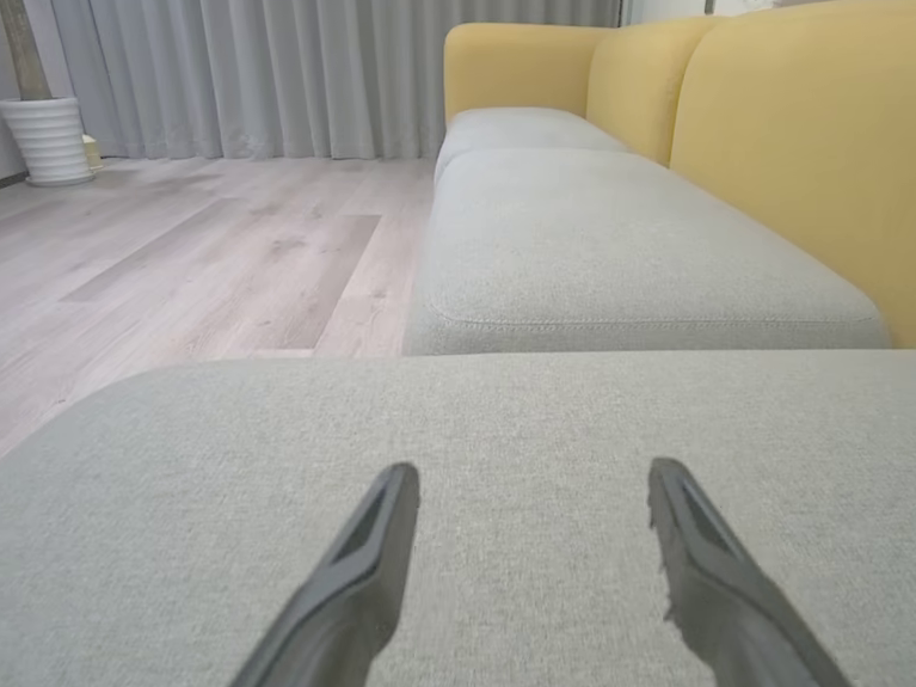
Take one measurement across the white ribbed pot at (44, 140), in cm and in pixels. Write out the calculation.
Physical size ≈ 27.8 cm
Opposite edges: (19, 146), (82, 132)
Size in the image = √((82 - 19)² + (146 - 132)²) = 65 px
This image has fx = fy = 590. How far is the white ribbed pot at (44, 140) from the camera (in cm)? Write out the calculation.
Distance = focal length · physical size / size in the image = 590 · 27.8 / 65 = 252.3 cm
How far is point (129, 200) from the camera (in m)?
2.479
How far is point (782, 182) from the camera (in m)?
0.972
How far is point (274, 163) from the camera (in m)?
3.300
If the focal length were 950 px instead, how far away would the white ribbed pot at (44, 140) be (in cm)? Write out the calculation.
Distance = focal length · physical size / size in the image = 950 · 27.8 / 65 = 406.3 cm
